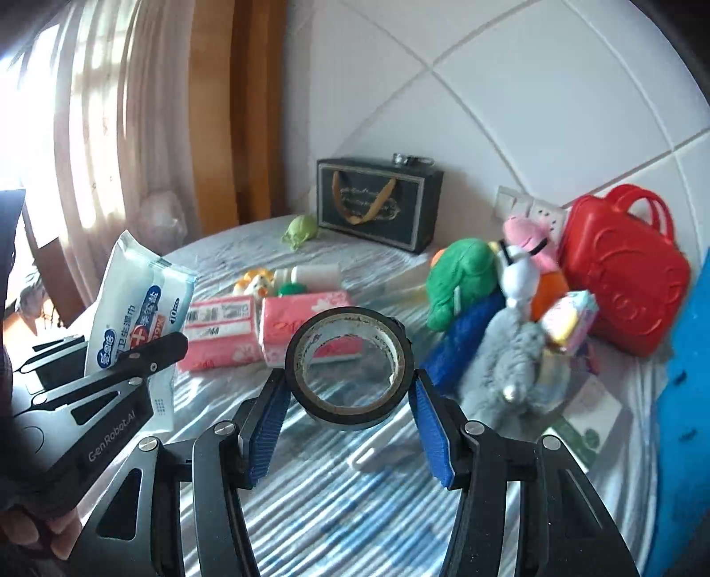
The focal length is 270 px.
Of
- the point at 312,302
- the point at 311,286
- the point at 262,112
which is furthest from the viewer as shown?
the point at 262,112

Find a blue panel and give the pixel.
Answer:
(688, 400)

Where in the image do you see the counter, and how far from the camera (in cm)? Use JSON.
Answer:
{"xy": [311, 511], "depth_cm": 18.6}

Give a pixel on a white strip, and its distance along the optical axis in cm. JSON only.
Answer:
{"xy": [379, 439], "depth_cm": 24.0}

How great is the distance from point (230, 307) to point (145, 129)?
1.458 m

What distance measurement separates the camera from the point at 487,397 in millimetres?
231

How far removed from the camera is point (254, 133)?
65.5cm

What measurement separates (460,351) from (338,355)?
14.4 cm

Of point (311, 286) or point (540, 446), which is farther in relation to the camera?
point (311, 286)

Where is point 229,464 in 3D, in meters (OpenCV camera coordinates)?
(-0.034, 0.045, 0.062)

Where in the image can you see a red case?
(621, 275)

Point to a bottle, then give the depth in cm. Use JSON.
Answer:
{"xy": [317, 275], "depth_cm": 40.8}

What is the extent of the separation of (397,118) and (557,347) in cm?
58.6

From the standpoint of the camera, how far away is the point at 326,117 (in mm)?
632

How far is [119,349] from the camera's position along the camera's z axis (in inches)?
4.37

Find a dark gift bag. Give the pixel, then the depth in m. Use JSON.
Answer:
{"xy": [377, 204], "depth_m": 0.547}

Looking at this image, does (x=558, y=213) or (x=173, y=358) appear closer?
(x=173, y=358)

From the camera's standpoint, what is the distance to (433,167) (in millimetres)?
555

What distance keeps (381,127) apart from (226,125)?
18.57 inches

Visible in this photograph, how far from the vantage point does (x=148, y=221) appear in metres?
1.056

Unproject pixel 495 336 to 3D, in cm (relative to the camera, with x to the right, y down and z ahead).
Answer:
(16.3, 3.6, 27.4)

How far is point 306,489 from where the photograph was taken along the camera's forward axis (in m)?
0.203

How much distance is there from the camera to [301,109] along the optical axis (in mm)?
654
